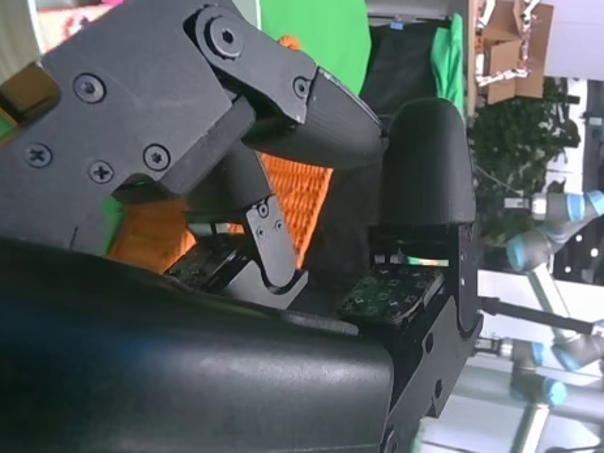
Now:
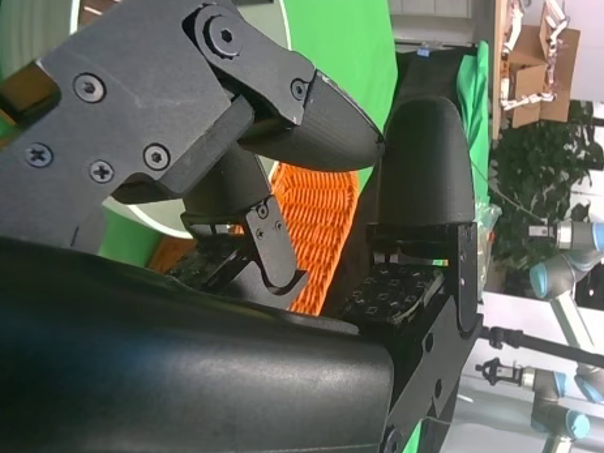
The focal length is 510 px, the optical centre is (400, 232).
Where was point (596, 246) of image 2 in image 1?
[571, 216]
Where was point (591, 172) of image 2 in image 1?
[566, 150]
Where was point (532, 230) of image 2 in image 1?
[508, 202]
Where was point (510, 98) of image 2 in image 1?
[485, 74]
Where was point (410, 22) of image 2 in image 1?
out of view
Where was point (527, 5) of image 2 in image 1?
out of view
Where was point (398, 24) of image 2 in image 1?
out of view
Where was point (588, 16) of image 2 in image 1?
out of view
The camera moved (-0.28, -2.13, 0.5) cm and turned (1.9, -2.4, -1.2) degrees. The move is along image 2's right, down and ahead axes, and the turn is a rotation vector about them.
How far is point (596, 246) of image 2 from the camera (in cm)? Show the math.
Match in image 1: (571, 216)
Lens distortion: small
With the camera's turn undone = (571, 216) rotated by (-1.9, 2.4, 1.2) degrees = (595, 237)
Shift in y = 237 − 246 = -9 px, too small to triangulate
Depth by eye ≈ 129.9 cm
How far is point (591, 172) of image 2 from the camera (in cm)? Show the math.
Match in image 1: (566, 150)
Lens distortion: small
With the camera's turn undone = (566, 150) rotated by (-1.9, 2.4, 1.2) degrees = (591, 170)
Shift in y = 170 − 172 = -2 px, too small to triangulate
Depth by eye ≈ 433.4 cm
